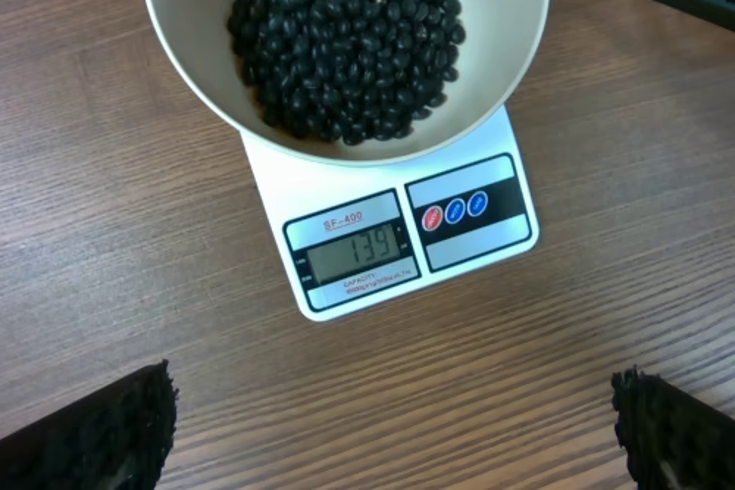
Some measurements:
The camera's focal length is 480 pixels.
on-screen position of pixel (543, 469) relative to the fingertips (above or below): below
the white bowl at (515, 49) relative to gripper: right by 2 inches / up by 2 inches / forward by 6 inches
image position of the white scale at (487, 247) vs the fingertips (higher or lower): higher
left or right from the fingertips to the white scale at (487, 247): right
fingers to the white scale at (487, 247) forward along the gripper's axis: 7 inches
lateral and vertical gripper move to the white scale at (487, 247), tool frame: right by 2 inches / down by 3 inches
